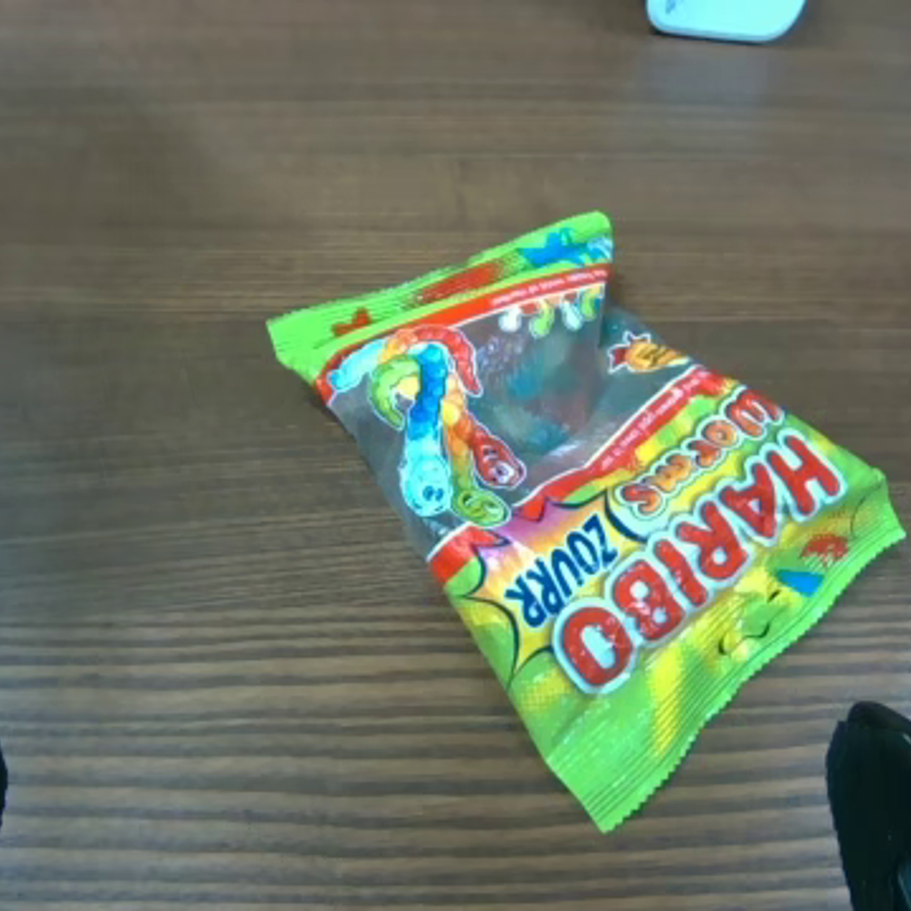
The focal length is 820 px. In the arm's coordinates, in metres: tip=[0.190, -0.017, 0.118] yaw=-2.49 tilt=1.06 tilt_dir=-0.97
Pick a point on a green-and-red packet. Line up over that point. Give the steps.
Green-and-red packet: pixel (644, 522)
Going straight down, the gripper lands at: (367, 892)
Offset right in the image ≈ 0.075 m
Offset up in the image ≈ 0.095 m
Image right, in the arm's axes = (cos(yaw), sin(yaw)) = (cos(-2.49), sin(-2.49)) = (-0.795, -0.606)
Image up, in the arm's axes = (-sin(yaw), cos(yaw)) = (0.606, -0.795)
Move = offset right × image right + offset up × image up = 0.075 × (-0.795, -0.606) + 0.095 × (0.606, -0.795) = (-0.002, -0.121) m
Target = tip + move = (0.190, -0.017) + (-0.002, -0.121) = (0.188, -0.138) m
Length of the move = √((-0.002)² + (-0.121)²) = 0.121 m
Lined up before moving (within 0.02 m)? 0.121 ≥ 0.02, so no
